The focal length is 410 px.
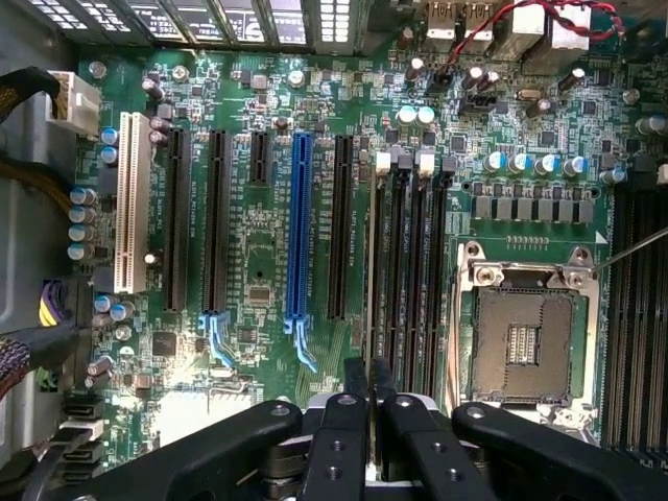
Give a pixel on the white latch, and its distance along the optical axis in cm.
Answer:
(382, 161), 18.7 cm

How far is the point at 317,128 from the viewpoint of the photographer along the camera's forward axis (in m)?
0.204

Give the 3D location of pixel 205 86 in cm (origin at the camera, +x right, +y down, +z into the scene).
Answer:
(-6.4, -8.4, 20.4)

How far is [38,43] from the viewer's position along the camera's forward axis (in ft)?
0.606

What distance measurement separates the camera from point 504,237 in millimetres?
207

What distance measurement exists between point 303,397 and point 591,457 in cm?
14.5

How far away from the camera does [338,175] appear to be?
0.197 meters

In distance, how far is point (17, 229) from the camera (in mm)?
178

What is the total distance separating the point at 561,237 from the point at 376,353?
0.363 ft

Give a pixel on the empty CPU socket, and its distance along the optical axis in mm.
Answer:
[523, 339], 207 mm

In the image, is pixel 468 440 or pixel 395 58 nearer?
pixel 468 440

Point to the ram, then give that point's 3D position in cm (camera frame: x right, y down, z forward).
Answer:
(374, 272), at (2.0, 0.9, 20.4)

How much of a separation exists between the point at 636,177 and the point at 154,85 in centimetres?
23.9

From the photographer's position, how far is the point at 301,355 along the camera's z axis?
19.1cm

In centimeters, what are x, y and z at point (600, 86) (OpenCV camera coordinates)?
(13.6, -8.6, 20.6)

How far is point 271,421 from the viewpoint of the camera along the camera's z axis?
9.8 centimetres

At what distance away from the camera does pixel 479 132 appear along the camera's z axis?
0.674 feet

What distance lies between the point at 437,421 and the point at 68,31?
22.8cm

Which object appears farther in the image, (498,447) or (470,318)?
(470,318)
